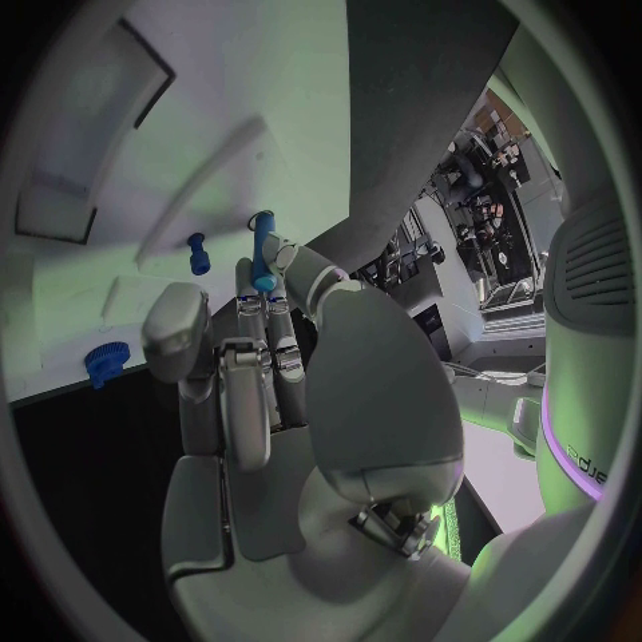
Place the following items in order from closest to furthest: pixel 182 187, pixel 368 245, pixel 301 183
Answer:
1. pixel 182 187
2. pixel 301 183
3. pixel 368 245

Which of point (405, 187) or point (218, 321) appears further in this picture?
point (218, 321)

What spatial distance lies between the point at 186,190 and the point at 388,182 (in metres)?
0.216

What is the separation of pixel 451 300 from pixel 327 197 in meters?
3.324

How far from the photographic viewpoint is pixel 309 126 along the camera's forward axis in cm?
8.1

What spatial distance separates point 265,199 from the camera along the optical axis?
11.4 cm

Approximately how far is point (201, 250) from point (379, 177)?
0.617 feet

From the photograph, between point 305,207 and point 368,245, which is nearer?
point 305,207

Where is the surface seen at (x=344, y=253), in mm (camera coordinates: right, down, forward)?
(62, -118, 382)

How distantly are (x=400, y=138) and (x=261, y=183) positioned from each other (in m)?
0.133

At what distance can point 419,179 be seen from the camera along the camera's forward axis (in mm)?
209

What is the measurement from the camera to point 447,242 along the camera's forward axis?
241.4cm

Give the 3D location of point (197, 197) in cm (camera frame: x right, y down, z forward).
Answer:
(-6.5, -5.4, 7.7)

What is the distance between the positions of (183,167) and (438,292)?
1.687 meters

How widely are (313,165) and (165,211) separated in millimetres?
101

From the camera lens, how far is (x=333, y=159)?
4.58 inches

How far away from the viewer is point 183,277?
5.08 inches

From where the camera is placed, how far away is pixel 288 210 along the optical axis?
14.3 centimetres

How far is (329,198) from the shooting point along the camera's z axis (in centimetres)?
16.3

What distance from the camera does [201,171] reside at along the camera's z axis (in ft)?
0.226

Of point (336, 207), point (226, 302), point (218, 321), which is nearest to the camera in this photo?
point (336, 207)

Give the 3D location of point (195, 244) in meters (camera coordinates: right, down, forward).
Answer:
(-0.079, -0.040, 0.099)

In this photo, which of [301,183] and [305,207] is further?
[305,207]
